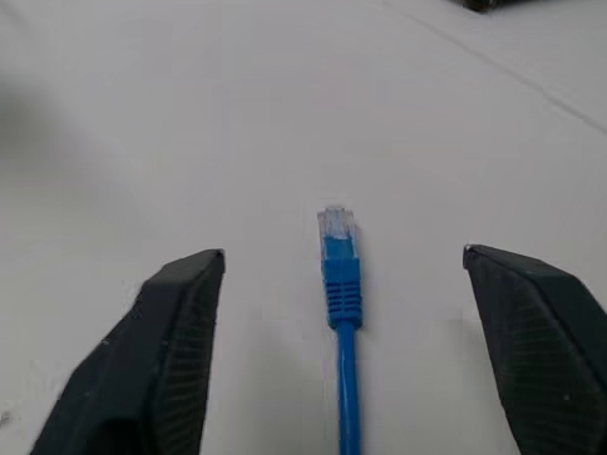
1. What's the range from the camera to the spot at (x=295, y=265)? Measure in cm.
approx. 16.0 centimetres
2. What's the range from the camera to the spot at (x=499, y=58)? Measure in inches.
approx. 9.5 inches
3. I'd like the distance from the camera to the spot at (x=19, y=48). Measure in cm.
approx. 25.0 centimetres
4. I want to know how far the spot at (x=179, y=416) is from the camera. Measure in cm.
approx. 6.7 centimetres
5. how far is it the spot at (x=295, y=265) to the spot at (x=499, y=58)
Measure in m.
approx. 0.159 metres
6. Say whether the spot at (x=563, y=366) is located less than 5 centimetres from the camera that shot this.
nope
